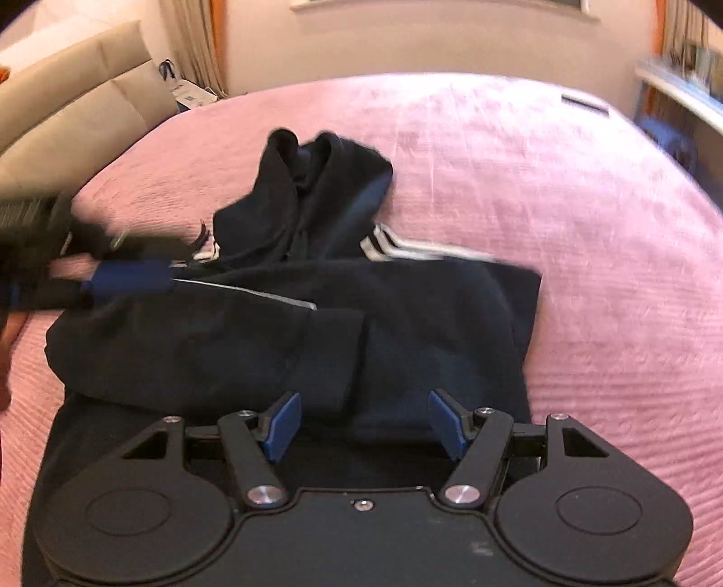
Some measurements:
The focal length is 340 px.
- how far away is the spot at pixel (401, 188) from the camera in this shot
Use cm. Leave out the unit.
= 44.7
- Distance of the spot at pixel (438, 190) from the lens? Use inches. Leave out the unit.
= 17.1
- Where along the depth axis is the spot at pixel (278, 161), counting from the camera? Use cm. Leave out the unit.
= 41.2
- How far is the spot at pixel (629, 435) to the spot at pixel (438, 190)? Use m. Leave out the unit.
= 0.378
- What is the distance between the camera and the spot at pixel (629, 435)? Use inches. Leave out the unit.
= 7.7
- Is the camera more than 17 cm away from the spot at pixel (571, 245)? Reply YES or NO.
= YES
